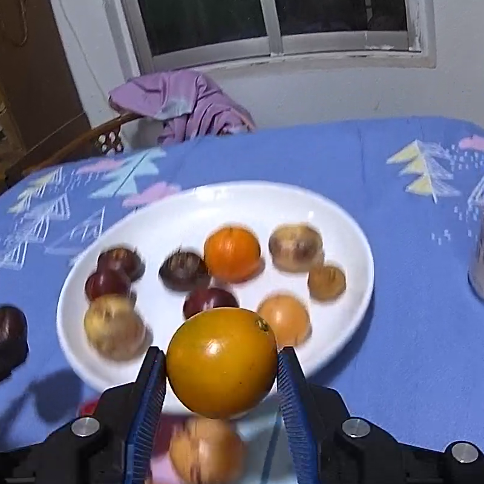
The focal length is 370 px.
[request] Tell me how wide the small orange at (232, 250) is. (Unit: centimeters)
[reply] 4.6 cm
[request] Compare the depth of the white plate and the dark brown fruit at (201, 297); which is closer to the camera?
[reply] the dark brown fruit
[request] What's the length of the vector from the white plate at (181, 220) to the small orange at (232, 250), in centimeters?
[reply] 10.9 cm
